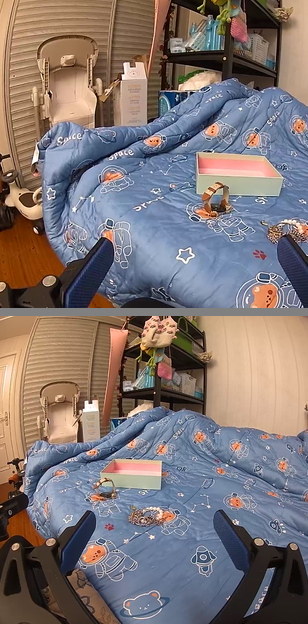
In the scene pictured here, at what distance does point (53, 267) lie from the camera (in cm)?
90.2

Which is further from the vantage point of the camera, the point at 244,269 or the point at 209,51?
the point at 209,51

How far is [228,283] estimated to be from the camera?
8.21 inches

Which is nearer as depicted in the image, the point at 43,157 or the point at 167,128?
the point at 43,157

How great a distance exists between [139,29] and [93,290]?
82.07 inches

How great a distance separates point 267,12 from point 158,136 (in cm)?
128.9

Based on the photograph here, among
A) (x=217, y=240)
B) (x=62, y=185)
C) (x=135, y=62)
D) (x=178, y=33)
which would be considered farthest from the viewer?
(x=178, y=33)

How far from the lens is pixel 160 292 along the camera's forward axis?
0.252 m

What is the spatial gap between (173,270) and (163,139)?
44.1 centimetres

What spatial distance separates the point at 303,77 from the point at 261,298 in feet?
5.368

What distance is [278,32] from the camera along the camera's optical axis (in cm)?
122.7

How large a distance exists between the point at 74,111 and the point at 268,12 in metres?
1.562

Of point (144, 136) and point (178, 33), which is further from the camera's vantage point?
point (178, 33)

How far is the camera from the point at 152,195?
42.8 centimetres

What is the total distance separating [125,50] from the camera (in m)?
1.719

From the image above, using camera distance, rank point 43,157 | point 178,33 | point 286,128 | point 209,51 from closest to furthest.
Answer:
point 43,157 → point 286,128 → point 209,51 → point 178,33

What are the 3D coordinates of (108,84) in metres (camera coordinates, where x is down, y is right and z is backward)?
(-0.615, -0.424, -1.714)

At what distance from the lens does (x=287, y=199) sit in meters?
0.392

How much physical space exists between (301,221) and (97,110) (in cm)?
144.4

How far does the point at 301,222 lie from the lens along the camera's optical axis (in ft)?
1.026

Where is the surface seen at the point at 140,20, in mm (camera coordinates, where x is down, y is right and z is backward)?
(-1300, -198, -1694)

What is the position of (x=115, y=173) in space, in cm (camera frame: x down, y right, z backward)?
(4.7, -9.6, -49.9)

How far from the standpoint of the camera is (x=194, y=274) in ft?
0.766
